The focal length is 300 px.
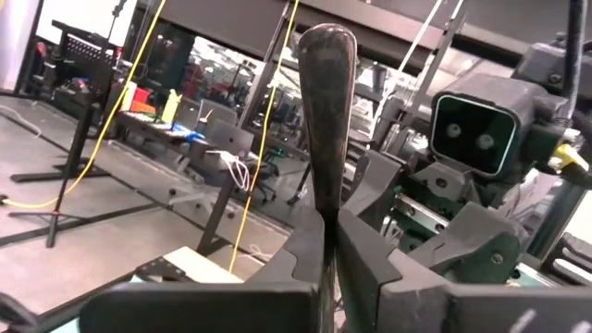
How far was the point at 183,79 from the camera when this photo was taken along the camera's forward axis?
3555mm

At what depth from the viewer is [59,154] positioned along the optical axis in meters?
2.770

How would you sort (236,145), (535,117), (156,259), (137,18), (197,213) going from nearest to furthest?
(535,117)
(156,259)
(236,145)
(197,213)
(137,18)

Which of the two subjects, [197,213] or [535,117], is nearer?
[535,117]

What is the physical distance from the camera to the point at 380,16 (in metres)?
2.881

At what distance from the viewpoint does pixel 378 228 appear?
0.187 meters

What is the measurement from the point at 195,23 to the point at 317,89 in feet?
12.466

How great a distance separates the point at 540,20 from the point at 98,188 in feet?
13.503

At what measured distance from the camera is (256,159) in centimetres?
225.8

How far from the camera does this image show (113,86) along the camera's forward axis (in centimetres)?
187.8

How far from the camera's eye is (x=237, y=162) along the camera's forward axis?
1938mm

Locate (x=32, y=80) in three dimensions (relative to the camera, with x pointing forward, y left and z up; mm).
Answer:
(3710, 3330, 1106)

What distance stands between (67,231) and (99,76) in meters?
0.983

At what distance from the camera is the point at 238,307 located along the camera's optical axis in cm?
3.5

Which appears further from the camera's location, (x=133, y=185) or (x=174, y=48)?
(x=174, y=48)

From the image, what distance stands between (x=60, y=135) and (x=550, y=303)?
160.11 inches

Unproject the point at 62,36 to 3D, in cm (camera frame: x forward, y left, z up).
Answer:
(190.2, 151.8, 85.2)

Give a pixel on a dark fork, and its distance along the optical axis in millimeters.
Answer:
[325,102], 80 millimeters
